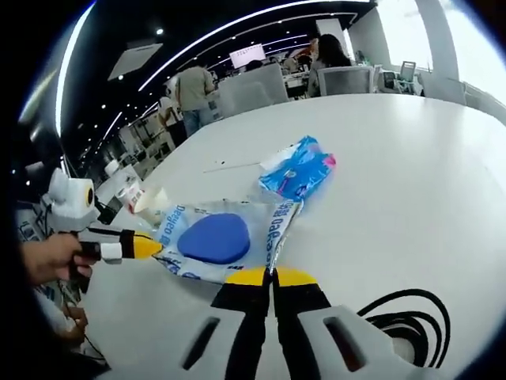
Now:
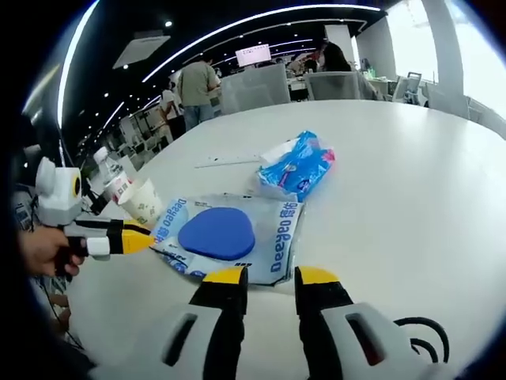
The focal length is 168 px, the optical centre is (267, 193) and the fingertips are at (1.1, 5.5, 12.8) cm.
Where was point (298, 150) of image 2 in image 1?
[298, 156]
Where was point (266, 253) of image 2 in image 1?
[260, 256]
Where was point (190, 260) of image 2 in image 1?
[183, 264]
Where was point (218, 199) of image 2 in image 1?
[217, 205]
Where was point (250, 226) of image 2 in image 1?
[246, 230]
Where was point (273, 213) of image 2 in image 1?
[268, 218]
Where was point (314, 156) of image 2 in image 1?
[314, 161]
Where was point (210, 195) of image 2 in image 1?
[210, 201]
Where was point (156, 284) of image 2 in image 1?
[158, 287]
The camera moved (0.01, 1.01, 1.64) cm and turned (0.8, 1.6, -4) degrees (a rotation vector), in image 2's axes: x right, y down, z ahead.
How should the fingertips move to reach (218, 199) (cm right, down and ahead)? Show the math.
In image 1: (217, 205)
Lens distortion: small
With the camera's turn undone = (217, 205) rotated by (-0.8, -1.6, 4) degrees = (211, 204)
Shift in x = 211 - 218 = -7 px, too small to triangulate
Depth by eye ~ 25.2 cm
Right of the camera ~ -7.6 cm
Down from the camera ~ 0.9 cm
Offset = (right, down, depth) - fingertips = (-7.6, 0.9, 25.2) - (1.1, 5.5, 12.8) = (-8.7, -4.6, 12.4) cm
Between the fingers? no
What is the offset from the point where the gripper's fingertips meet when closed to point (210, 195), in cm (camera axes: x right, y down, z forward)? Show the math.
In image 1: (210, 201)
Lens distortion: small
With the camera's turn undone = (210, 201) rotated by (-0.8, -1.6, 4) degrees = (204, 199)
Shift in x = 204 - 210 = -6 px, too small to triangulate
Depth by eye ~ 26.1 cm
Right of the camera ~ -9.2 cm
Down from the camera ~ 0.3 cm
Offset = (right, down, depth) - fingertips = (-9.2, 0.3, 26.1) - (1.1, 5.5, 12.8) = (-10.3, -5.2, 13.3) cm
Between the fingers? no
